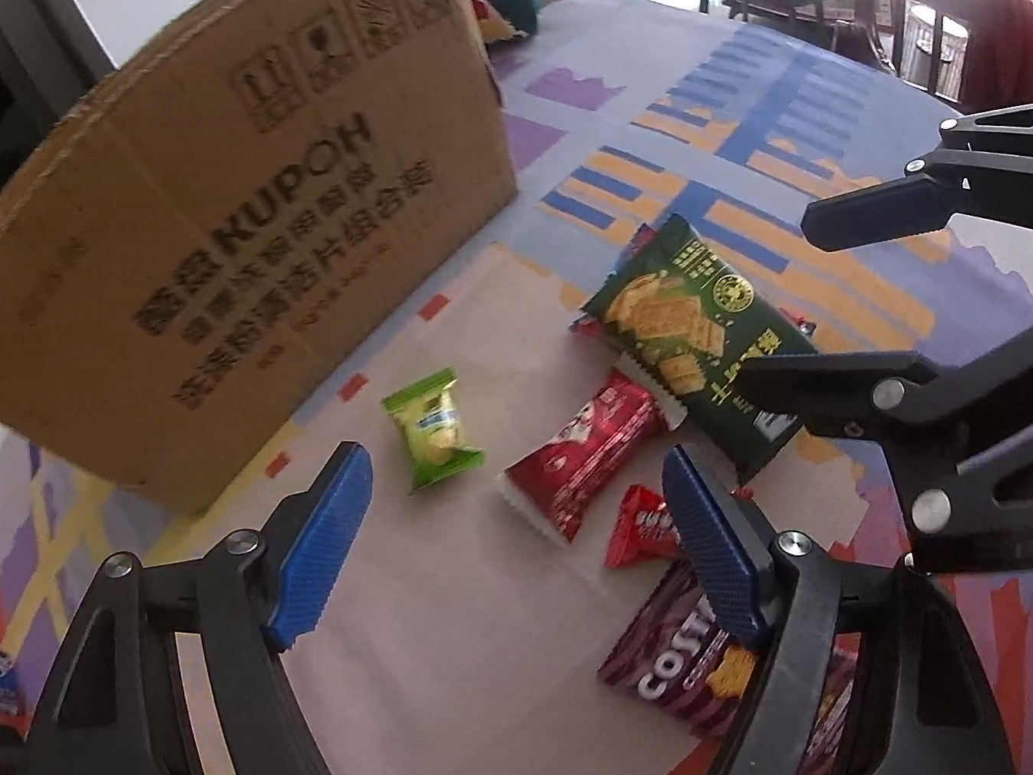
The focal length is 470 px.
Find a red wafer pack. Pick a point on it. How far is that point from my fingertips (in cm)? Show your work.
Where the fingertips would meet: pixel (514, 447), depth ≈ 13.1 cm
Red wafer pack: pixel (583, 464), depth ≈ 13.7 cm
Ahead = object depth - fingertip depth = 13.7 - 13.1 = 0.6 cm
Right of the fingertips ≈ 2.1 cm
Down from the fingertips ≈ 0.7 cm
Distance = √(ahead² + right² + down²) = √(0.6² + 2.1² + 0.7²) = 2.3 cm
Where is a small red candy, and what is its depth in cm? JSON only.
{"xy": [641, 529], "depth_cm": 12.9}
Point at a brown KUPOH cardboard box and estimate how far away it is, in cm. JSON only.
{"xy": [230, 233], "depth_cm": 12.9}
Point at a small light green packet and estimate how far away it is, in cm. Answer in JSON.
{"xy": [433, 429], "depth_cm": 15.9}
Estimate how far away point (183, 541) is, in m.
0.168
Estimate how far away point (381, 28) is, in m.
0.128
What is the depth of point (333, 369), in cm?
19.8
